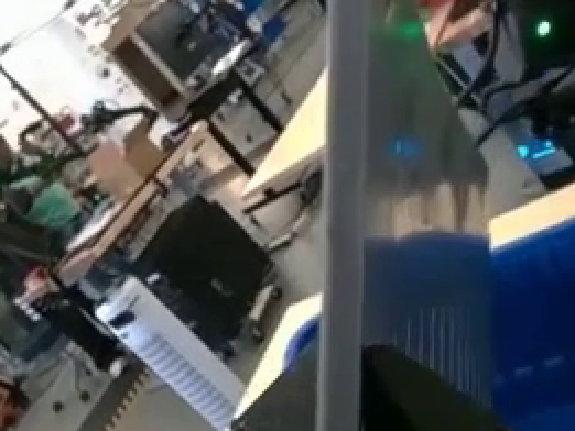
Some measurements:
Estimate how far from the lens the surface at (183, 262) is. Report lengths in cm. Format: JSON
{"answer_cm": 360.5}

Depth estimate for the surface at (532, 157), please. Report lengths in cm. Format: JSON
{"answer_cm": 291.5}

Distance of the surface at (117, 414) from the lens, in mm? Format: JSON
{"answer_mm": 3988}

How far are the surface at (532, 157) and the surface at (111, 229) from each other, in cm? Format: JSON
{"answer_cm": 209.8}

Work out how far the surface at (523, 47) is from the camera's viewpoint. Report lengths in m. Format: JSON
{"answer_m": 0.535}

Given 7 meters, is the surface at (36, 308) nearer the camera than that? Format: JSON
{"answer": true}

